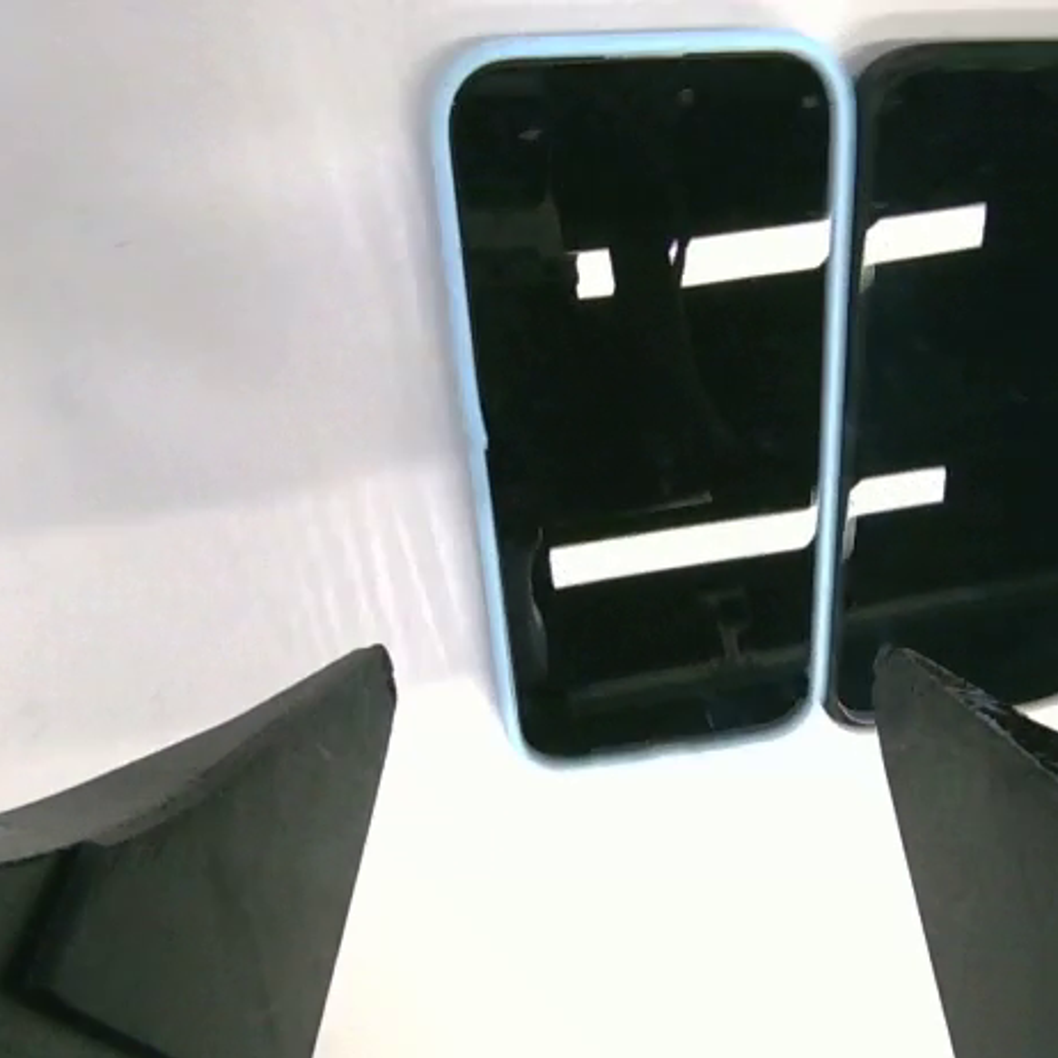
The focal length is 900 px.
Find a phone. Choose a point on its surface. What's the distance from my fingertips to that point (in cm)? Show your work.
Where the fingertips would meet: at (632, 667), depth ≈ 14.9 cm
Phone: at (644, 188), depth ≈ 16.9 cm
Forward = object depth − fingertip depth = 16.9 − 14.9 = 2.0 cm
Right of the fingertips ≈ 0.2 cm
Down from the fingertips ≈ -8.8 cm
Straight-line distance = √(forward² + right² + down²) = √(2.0² + 0.2² + (-8.8)²) = 9.0 cm
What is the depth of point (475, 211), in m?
0.166
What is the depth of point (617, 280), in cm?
17.5
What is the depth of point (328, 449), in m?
0.187
